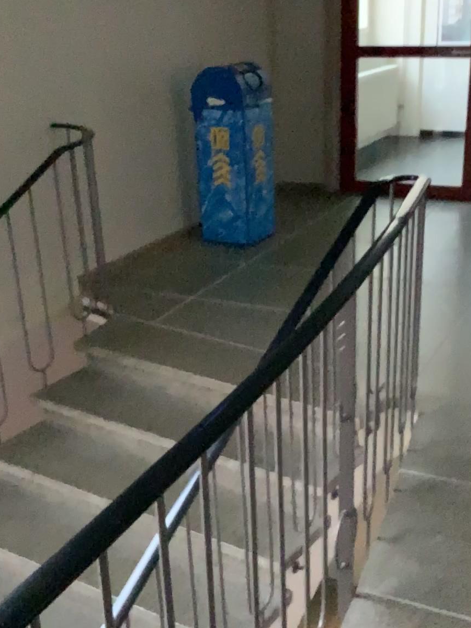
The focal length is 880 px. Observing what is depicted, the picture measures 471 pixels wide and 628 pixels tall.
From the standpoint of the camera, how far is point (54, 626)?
3.19 m

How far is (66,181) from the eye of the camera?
492 centimetres

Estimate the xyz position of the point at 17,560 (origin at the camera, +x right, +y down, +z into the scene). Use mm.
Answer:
(-924, 1041, 3713)

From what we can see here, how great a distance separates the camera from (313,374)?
2703mm

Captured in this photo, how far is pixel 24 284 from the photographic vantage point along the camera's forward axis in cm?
454

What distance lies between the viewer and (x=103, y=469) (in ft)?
12.9

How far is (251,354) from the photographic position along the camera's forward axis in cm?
406

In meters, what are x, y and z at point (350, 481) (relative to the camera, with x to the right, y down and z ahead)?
(0.30, 0.44, 2.30)

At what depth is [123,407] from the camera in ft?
13.3

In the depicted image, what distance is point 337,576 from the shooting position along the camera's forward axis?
92.0 inches

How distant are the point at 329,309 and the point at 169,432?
190 centimetres

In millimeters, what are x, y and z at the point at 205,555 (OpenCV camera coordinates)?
(-72, 594, 2135)

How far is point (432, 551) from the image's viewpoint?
8.41ft
